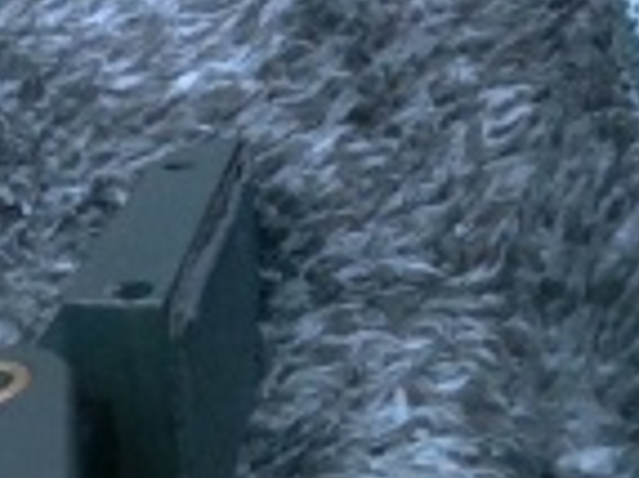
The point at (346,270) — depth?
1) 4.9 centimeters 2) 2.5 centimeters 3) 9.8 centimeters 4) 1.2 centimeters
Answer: 3)
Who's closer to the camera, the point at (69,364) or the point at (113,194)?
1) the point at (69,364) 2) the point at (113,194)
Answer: 1)
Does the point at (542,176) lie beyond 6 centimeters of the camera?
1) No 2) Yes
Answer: 2)
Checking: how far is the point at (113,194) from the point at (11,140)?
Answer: 1.3 centimeters.
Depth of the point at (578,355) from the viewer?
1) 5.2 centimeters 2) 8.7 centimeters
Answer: 2)
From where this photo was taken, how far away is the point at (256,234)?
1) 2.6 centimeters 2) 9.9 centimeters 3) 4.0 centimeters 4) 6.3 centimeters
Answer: 2)
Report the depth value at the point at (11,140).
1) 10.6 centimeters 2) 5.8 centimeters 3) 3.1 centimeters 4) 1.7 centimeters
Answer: 1)
